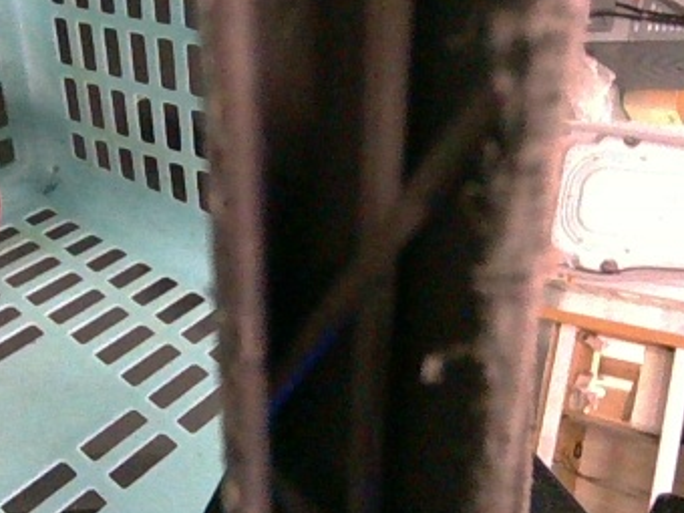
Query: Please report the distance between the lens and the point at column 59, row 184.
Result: 34.5 centimetres
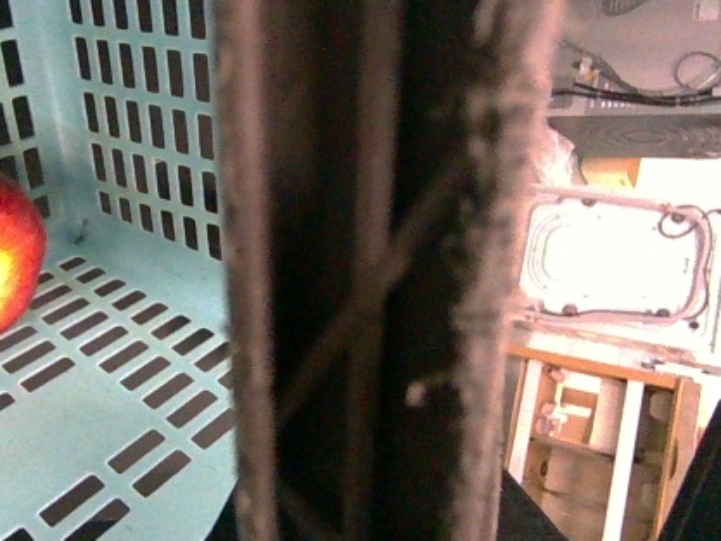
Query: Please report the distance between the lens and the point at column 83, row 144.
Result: 32.1 centimetres
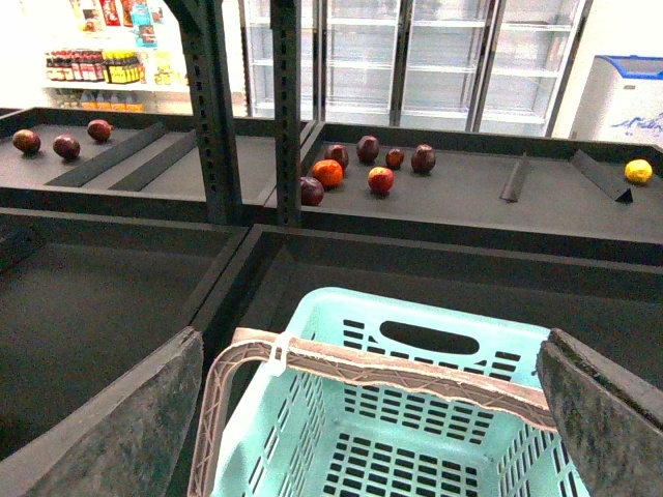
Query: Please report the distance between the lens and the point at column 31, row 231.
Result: 89.6 centimetres
